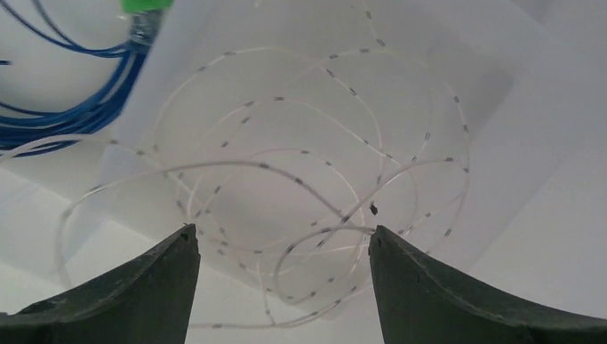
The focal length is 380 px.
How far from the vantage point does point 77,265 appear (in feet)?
0.665

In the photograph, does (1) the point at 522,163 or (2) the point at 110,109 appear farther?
(1) the point at 522,163

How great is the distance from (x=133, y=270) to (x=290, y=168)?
11.4 centimetres

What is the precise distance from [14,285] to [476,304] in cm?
23.6

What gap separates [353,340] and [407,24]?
0.596ft

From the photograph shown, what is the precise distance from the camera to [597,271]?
237 millimetres

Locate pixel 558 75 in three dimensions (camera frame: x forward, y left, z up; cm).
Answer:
(19.6, -12.7, 4.8)

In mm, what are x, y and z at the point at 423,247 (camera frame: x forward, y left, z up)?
(220, -68, -43)

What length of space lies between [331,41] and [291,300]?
14.4 cm

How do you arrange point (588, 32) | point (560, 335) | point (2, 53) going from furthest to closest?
point (588, 32), point (2, 53), point (560, 335)

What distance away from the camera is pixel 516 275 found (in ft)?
0.760

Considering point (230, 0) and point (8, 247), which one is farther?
point (8, 247)

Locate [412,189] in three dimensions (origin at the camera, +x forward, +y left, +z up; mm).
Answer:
(208, -58, -10)

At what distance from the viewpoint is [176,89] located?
0.590 feet

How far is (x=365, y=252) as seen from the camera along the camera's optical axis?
21.7 centimetres

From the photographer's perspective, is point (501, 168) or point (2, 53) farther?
point (501, 168)

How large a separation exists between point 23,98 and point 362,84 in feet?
0.518

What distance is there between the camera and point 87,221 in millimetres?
195

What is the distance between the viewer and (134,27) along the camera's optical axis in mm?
159

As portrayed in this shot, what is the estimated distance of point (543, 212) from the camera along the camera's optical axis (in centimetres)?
22.0

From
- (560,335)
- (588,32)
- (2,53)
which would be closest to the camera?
(560,335)

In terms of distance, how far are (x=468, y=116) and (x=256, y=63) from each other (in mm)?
109

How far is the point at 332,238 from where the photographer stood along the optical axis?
0.212 metres
